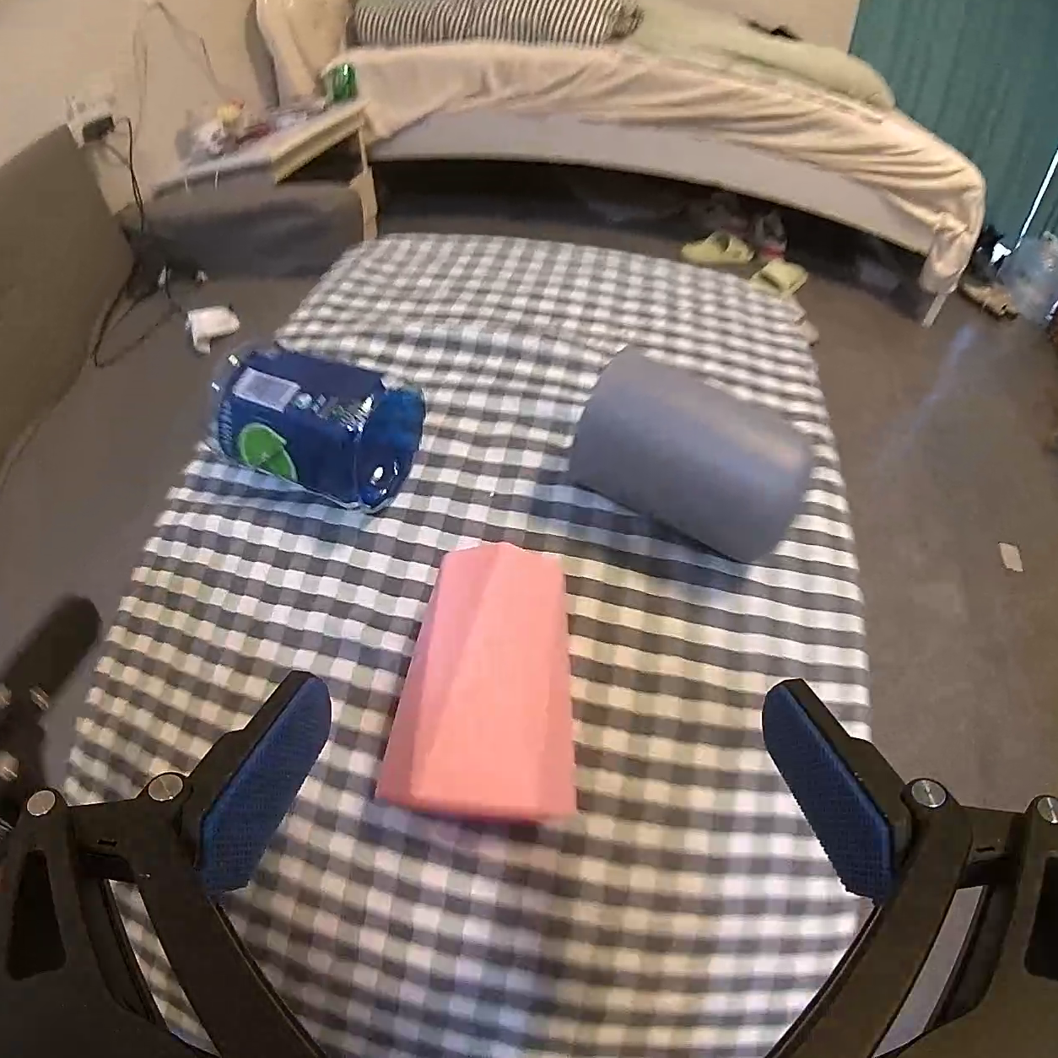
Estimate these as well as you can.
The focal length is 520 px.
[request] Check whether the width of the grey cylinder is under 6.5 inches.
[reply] Yes
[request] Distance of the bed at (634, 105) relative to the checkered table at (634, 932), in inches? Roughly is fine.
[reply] ~60 inches
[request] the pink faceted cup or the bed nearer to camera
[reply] The pink faceted cup
